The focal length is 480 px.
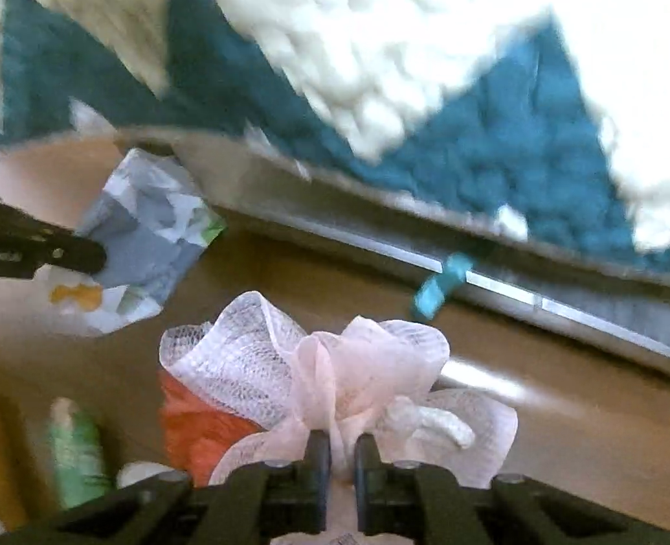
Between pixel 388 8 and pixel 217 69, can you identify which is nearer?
pixel 388 8

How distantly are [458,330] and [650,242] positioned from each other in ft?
0.814

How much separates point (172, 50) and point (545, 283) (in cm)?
27.3

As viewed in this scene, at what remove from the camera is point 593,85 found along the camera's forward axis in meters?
0.135

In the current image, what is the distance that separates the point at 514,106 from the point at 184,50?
150mm

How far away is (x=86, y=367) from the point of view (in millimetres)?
446

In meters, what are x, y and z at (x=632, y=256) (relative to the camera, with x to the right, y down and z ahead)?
(0.139, -0.011, 0.196)

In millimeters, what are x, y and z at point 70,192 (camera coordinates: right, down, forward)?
(-347, -113, 564)

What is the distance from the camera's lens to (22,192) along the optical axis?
58.5 cm

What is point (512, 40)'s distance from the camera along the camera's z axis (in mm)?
137

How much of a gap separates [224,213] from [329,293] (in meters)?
0.126

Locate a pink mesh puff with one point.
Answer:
(327, 356)

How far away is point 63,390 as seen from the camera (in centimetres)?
43.7

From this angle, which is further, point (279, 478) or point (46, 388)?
point (46, 388)

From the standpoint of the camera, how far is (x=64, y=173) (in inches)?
23.00

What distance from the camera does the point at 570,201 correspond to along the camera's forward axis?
18.4cm

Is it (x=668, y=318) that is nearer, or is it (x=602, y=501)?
(x=668, y=318)

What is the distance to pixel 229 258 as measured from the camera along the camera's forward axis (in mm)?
482
